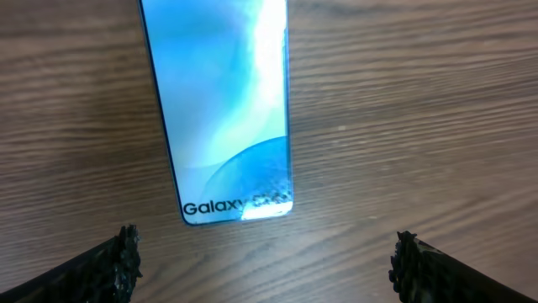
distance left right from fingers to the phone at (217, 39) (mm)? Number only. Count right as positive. -28
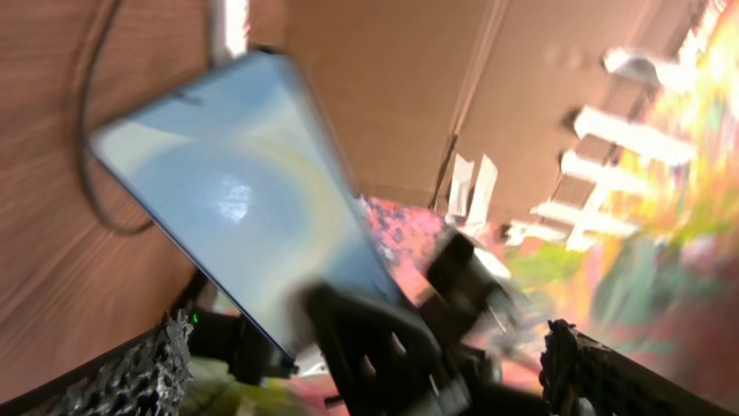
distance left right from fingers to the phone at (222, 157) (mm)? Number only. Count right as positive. -60
